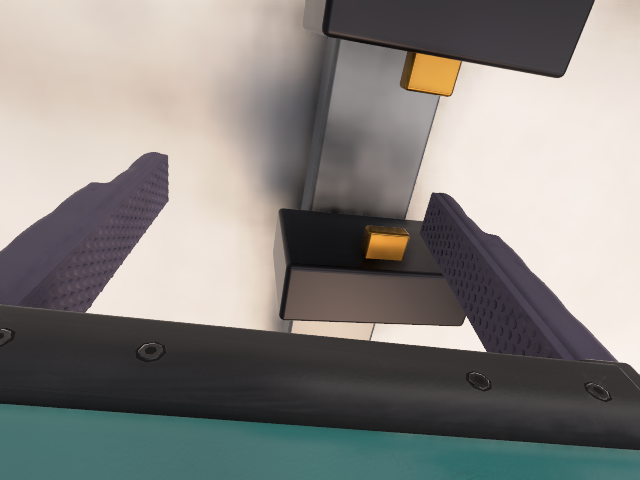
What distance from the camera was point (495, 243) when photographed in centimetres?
16.1

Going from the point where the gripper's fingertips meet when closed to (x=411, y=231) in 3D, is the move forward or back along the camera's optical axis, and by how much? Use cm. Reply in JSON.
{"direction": "forward", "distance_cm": 6.2}

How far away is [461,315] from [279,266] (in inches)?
4.29

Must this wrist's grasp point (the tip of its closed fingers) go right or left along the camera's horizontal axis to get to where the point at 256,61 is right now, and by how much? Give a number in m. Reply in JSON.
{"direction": "left", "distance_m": 0.030}

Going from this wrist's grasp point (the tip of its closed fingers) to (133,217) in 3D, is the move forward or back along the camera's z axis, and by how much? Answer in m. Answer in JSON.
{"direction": "back", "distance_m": 0.052}

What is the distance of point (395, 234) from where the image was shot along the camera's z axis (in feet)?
0.732

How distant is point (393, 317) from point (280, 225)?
0.085m

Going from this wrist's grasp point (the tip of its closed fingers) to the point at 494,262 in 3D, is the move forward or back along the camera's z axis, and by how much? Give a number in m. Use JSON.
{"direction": "back", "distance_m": 0.059}

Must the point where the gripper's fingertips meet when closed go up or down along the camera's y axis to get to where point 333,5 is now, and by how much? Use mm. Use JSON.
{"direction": "up", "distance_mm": 66}

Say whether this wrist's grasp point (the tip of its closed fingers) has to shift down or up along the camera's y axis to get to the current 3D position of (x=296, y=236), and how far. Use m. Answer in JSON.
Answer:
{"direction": "down", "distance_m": 0.020}

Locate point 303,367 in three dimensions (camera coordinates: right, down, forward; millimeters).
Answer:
(-3, 22, 72)

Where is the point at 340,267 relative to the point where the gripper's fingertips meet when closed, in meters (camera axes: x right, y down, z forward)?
(0.020, 0.036, 0.007)

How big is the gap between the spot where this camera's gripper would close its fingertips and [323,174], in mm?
61

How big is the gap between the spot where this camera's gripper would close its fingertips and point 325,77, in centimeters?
8.9

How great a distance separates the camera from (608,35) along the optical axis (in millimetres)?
280

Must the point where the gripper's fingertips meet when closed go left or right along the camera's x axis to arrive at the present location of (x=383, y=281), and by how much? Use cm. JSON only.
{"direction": "right", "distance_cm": 4.3}

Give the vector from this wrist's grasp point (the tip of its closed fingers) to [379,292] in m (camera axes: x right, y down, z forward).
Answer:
(0.041, 0.050, 0.016)

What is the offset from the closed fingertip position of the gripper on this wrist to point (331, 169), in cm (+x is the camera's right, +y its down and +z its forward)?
(1.7, -2.3, 5.6)

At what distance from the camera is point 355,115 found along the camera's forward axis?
0.816 ft

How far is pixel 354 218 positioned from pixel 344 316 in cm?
7.3
